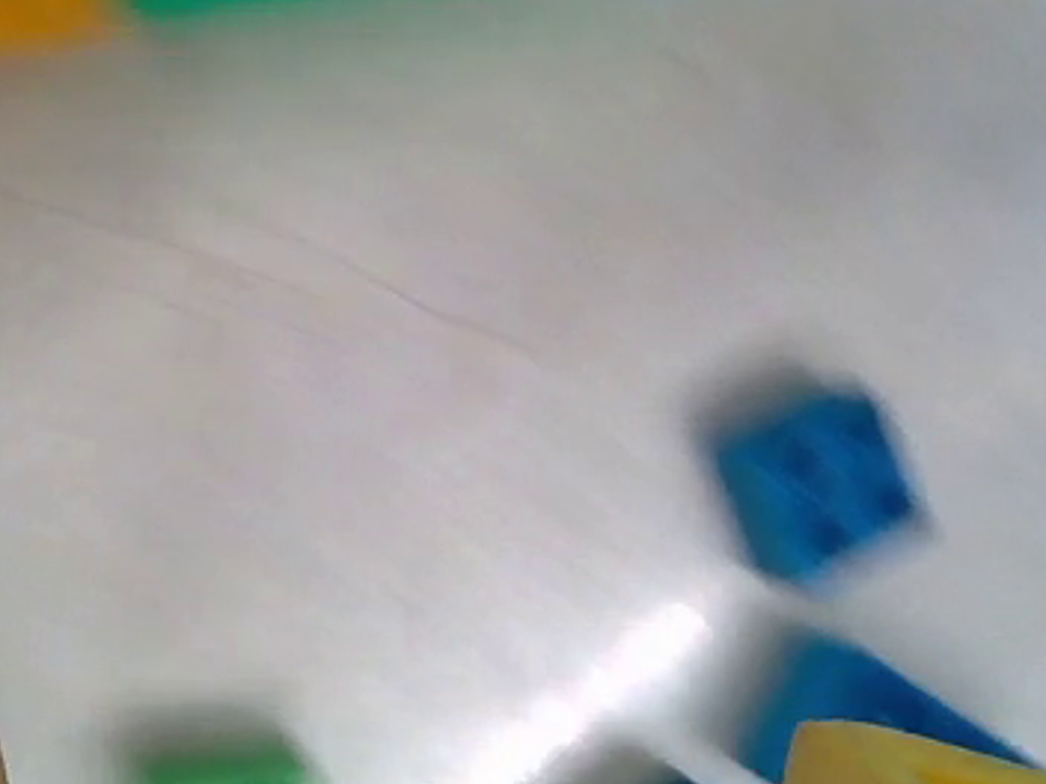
Is the blue lego at column 815, row 482 narrow enough to fit between gripper fingers that open to 8 centimetres?
yes
Say right or left: which way should the blue brick at column 836, row 681 move to be centred horizontally in this photo?
left
To get the blue lego at column 815, row 482 to the blue brick at column 836, row 681, which way does it have to go in the frame: down or up?
down
